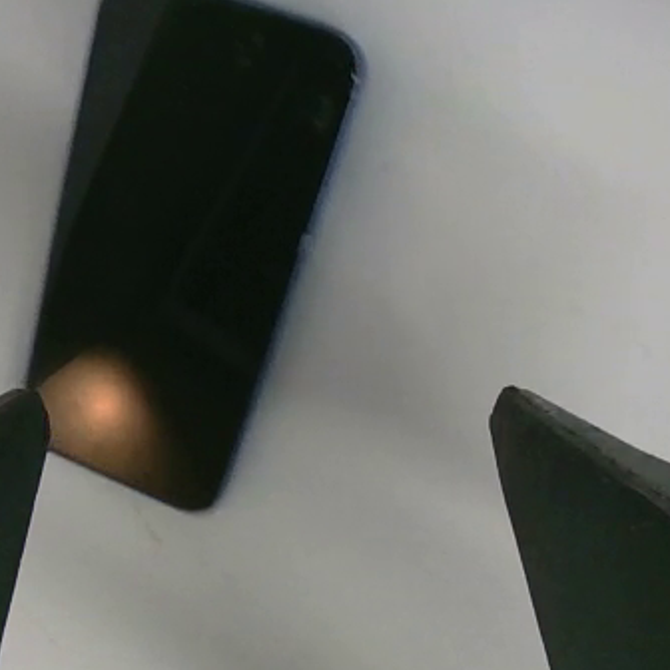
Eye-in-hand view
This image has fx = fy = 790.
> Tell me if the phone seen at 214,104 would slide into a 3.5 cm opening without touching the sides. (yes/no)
no
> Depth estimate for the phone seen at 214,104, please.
Roughly 7.9 in.
